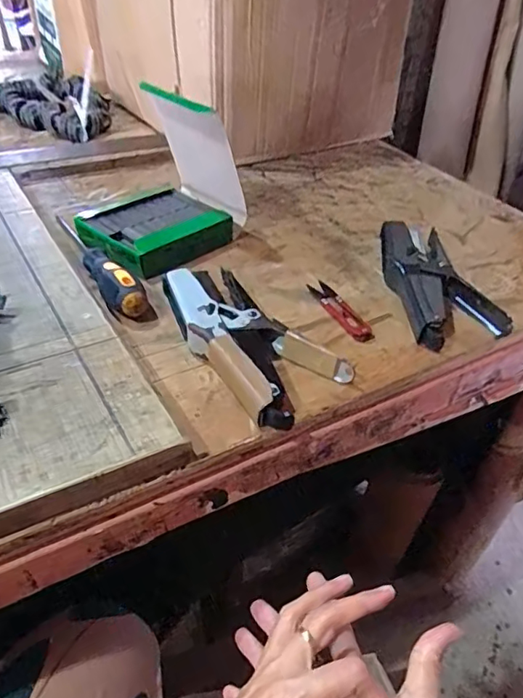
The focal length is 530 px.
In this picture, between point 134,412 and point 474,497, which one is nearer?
point 134,412

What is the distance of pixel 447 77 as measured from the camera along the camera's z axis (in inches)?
78.93

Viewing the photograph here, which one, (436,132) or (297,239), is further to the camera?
(436,132)

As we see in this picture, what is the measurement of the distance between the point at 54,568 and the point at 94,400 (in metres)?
0.114

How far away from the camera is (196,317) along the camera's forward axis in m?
0.443

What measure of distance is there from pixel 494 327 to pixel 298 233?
252 mm

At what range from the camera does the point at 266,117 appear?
0.778m

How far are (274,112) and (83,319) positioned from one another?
0.479 metres

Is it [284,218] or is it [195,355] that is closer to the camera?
[195,355]

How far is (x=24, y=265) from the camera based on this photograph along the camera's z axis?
516 millimetres

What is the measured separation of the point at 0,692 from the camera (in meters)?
0.380

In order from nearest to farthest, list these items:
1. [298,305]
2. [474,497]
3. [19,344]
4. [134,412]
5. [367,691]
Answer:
[367,691]
[134,412]
[19,344]
[298,305]
[474,497]

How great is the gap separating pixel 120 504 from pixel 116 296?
198 millimetres

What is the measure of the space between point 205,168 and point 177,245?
12.4 centimetres

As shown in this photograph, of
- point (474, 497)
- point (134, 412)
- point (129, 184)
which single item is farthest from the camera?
point (474, 497)

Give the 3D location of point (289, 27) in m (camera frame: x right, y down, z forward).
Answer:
(0.037, -0.400, 0.720)

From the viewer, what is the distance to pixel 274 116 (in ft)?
2.574

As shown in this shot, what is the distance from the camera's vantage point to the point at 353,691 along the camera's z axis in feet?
0.897

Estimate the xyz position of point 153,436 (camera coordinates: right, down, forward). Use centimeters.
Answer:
(-7.1, 5.9, 34.6)

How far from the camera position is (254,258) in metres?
0.588

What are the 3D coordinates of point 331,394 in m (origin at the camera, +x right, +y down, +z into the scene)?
(0.056, 0.038, 0.419)

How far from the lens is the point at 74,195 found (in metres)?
0.706

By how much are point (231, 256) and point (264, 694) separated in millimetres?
429
